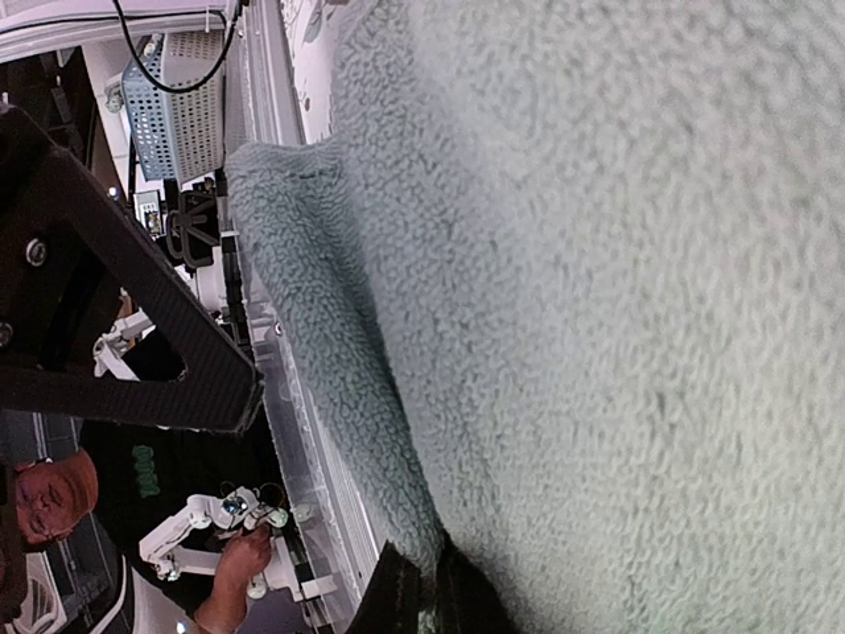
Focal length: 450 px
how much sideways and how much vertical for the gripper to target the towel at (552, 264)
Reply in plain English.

Getting the TCP in line with the towel at (552, 264) takes 1.4 cm right and 7.0 cm up.

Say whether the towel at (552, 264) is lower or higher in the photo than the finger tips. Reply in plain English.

In the photo, the towel at (552, 264) appears higher than the finger tips.

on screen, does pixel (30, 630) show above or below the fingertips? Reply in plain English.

In the camera image, pixel (30, 630) is below the fingertips.

